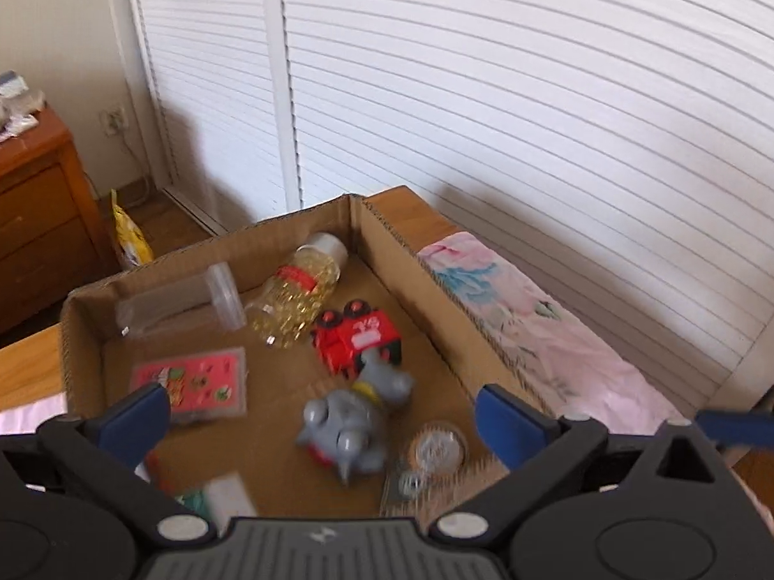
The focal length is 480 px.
Physically, the bottle at pixel <294, 294> is about 10 cm in length.
The bottle at pixel <294, 294> is at a depth of 34 cm.
Between the wooden nightstand at pixel <14, 234> and the red toy car at pixel <361, 326>, the object deeper in the scene is the wooden nightstand.
The bottle at pixel <294, 294> is approximately 4 cm in width.
